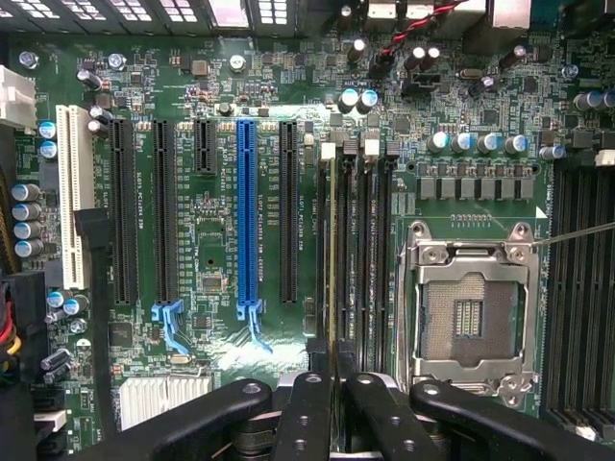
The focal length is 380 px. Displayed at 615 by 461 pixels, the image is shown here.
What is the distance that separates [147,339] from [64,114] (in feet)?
0.380

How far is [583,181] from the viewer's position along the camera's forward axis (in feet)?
0.642

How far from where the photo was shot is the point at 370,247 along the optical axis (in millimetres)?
196

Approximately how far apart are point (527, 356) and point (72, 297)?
0.240 meters

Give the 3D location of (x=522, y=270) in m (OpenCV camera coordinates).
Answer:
(0.113, 0.018, 0.196)

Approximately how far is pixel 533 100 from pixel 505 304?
0.356ft

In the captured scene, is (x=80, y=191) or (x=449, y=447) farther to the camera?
(x=80, y=191)

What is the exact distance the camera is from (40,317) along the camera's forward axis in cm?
18.5

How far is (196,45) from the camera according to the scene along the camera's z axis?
186mm

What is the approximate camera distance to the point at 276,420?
0.095 metres

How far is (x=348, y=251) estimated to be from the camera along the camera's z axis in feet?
0.639

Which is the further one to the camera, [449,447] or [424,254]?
[424,254]

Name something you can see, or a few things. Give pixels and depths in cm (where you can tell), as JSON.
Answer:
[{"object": "ram", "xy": [333, 260]}, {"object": "socket", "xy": [471, 311], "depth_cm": 20.1}]

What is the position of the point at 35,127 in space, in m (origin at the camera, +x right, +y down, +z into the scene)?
(-0.134, -0.053, 0.184)

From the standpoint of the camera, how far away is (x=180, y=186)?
19.2cm

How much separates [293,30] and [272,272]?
11.9 cm

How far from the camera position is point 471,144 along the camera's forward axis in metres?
0.195
